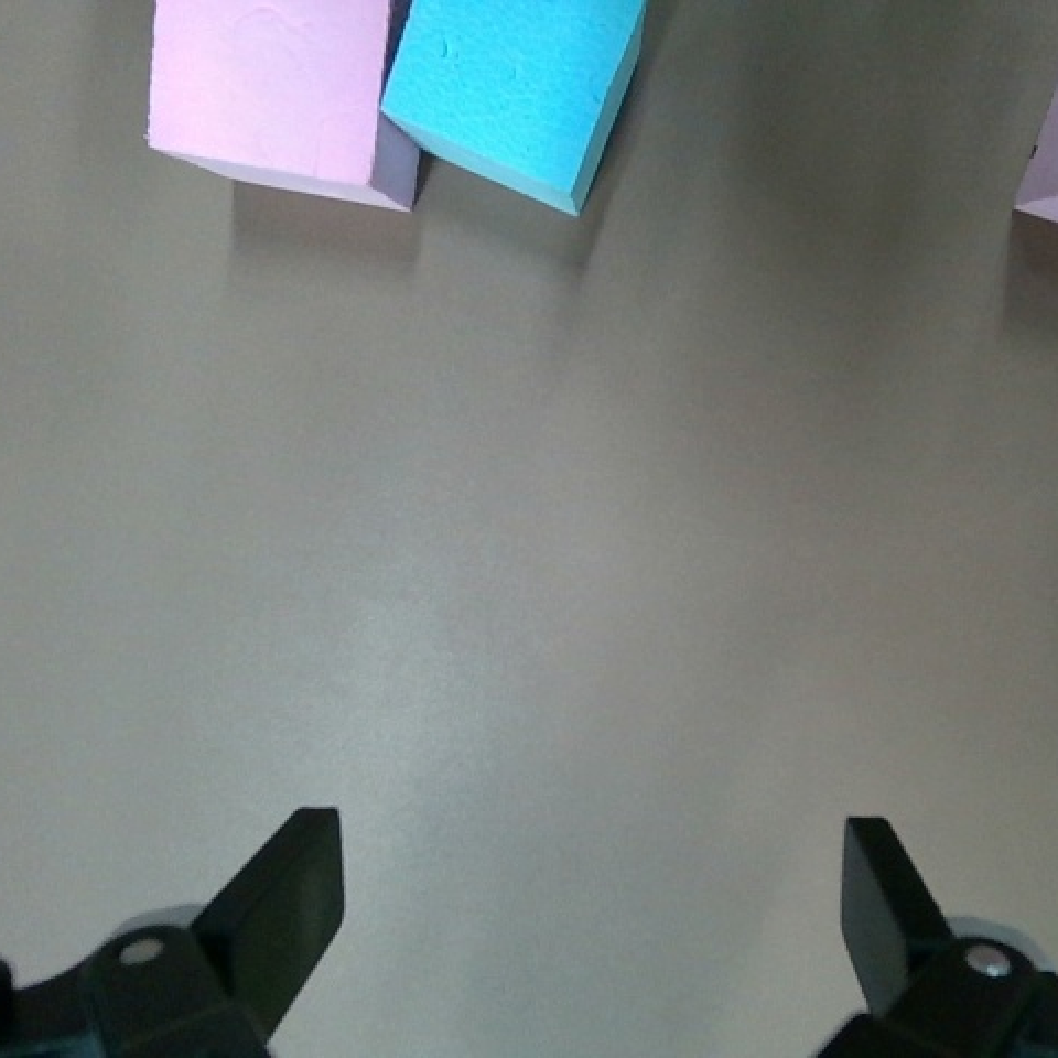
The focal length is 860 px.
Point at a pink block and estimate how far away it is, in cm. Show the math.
Position in the image: (267, 87)
Endpoints: (150, 104), (378, 104)
Size in pixels = 378 - 150 = 228 px
Real size ≈ 6.3 cm
Depth = focal length · real size / size in pixels = 860 · 6.3 / 228 = 23.8 cm
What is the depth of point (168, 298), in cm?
30.8
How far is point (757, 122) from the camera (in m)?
0.300
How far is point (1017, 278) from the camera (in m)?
0.316
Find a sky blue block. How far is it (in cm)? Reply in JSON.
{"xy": [505, 87], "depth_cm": 23.9}
